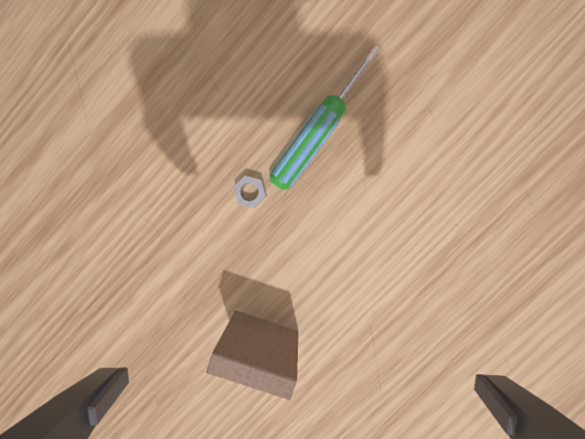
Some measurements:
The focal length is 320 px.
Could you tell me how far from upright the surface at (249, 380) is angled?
~90 degrees

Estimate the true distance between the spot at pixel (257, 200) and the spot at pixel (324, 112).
~7.0 cm

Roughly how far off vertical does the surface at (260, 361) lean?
~0 degrees

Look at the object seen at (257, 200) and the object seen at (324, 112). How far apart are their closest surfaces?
~0.5 cm

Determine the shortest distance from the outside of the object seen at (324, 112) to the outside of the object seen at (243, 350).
~9.2 cm

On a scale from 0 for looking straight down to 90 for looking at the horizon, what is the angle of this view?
~6 degrees

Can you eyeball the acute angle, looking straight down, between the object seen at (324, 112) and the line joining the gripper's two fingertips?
~54 degrees

